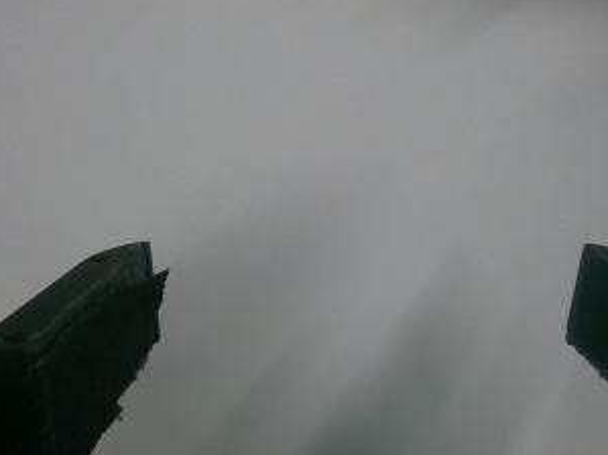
- camera depth of the surface at (478, 328): 15.4 cm
- estimated depth of the surface at (7, 261): 15.6 cm
- range delta the surface at (356, 100) minus the surface at (352, 254): 4.9 cm
- measured depth of the surface at (76, 246): 16.1 cm
- viewer distance to the surface at (391, 346): 14.8 cm
